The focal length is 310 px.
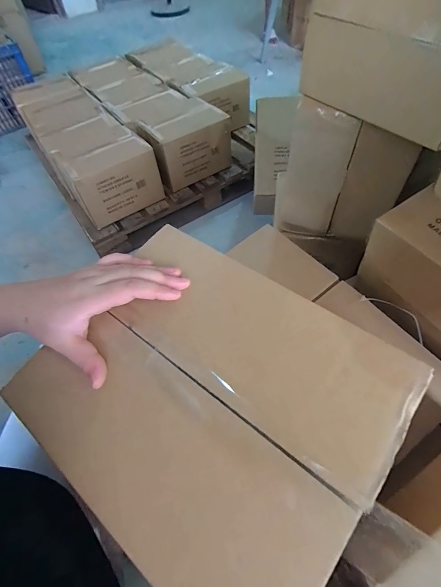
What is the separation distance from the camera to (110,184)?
1085 mm

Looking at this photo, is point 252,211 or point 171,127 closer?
point 171,127

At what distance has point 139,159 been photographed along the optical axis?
1.127 m

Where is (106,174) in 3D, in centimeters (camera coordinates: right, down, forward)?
(-40.0, -41.8, 106.9)

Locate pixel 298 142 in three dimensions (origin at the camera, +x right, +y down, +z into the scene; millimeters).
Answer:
(161, -311, 630)

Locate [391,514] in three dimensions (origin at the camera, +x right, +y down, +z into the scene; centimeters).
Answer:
(10.8, 13.9, 19.2)

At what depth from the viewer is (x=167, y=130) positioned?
1.224m

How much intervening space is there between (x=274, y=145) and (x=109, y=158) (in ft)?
1.962

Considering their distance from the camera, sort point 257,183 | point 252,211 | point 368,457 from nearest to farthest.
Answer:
1. point 368,457
2. point 257,183
3. point 252,211

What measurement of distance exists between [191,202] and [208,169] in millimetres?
158

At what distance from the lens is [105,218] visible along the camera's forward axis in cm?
117.8

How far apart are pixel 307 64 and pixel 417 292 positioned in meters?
0.479

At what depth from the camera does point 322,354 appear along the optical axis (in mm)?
263

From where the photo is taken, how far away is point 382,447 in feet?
0.711

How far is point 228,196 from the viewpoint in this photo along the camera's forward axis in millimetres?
1439

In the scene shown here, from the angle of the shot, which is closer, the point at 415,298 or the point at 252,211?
the point at 415,298

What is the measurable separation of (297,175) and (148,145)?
655 mm

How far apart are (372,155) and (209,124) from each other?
793mm

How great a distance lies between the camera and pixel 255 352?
0.916 feet

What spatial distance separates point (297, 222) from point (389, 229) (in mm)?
316

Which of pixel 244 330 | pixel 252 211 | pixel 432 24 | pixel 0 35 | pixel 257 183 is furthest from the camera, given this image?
pixel 0 35

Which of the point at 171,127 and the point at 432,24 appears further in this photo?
the point at 171,127

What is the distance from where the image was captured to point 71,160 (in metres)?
1.176
